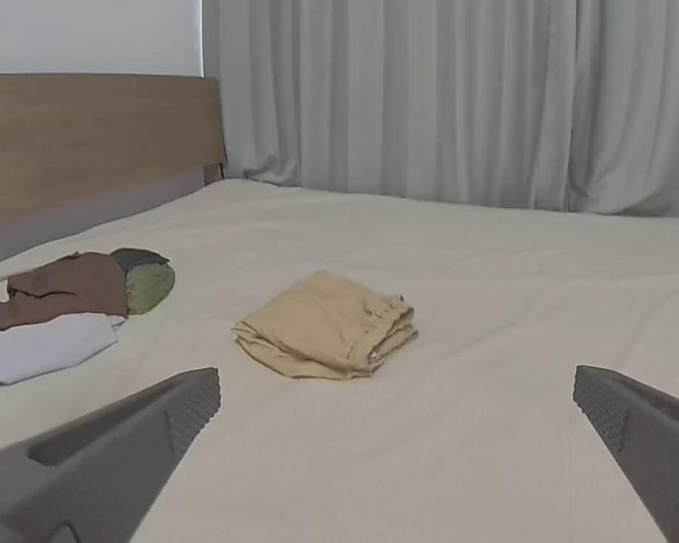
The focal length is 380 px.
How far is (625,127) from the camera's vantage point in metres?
1.041

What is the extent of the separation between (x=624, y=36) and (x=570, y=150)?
0.450 m

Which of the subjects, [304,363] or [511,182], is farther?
[511,182]

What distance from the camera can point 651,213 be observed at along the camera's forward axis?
111.6cm

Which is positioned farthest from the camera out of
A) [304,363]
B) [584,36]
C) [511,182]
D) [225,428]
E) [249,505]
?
[511,182]

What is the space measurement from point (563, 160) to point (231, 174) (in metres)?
1.399

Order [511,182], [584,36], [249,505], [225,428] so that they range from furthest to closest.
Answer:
[511,182] > [584,36] > [225,428] > [249,505]

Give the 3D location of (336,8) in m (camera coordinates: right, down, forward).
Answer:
(-0.040, -1.023, 1.287)

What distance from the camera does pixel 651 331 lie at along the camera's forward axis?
0.573m

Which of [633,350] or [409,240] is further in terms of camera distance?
[409,240]

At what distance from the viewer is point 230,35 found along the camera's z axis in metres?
1.430

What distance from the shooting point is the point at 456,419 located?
0.472 m

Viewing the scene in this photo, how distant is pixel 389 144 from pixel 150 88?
37.97 inches

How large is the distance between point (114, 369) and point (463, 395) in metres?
0.526

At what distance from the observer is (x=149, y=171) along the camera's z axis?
4.484 feet

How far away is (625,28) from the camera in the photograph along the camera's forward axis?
0.882 m

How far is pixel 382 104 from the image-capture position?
55.01 inches

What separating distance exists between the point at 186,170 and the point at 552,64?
149.0 cm

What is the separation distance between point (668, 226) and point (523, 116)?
26.32 inches

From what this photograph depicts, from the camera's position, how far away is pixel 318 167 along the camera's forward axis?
1.609 metres

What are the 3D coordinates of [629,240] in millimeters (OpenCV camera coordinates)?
(873, -54, 965)

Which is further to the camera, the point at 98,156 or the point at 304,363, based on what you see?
the point at 98,156

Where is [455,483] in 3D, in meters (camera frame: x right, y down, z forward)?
(0.117, 0.235, 0.392)
